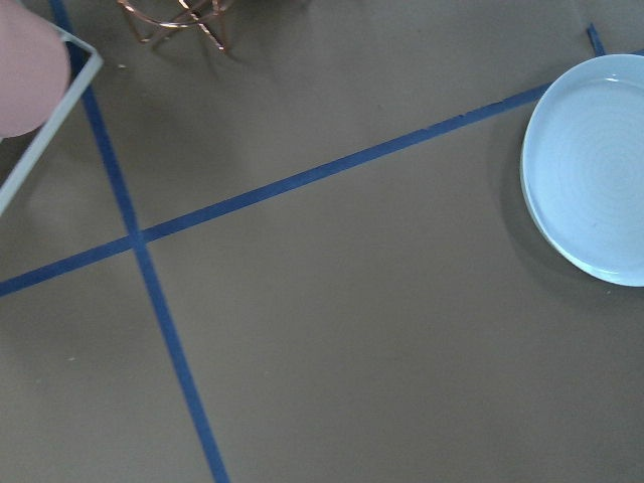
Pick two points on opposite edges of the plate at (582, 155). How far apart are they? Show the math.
Actual size: about 16.4 cm
Edges: (582, 63), (582, 269)
Apparent size = 269 - 63 = 206 px
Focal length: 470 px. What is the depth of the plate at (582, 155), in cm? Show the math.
Distance from the camera = focal length * actual size / apparent size = 470 * 16.4 / 206 = 37.4 cm
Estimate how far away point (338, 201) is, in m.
0.358
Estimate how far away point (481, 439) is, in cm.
35.7
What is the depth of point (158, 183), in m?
0.344
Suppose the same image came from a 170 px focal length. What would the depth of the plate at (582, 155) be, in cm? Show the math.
Distance from the camera = focal length * actual size / apparent size = 170 * 16.4 / 206 = 13.5 cm
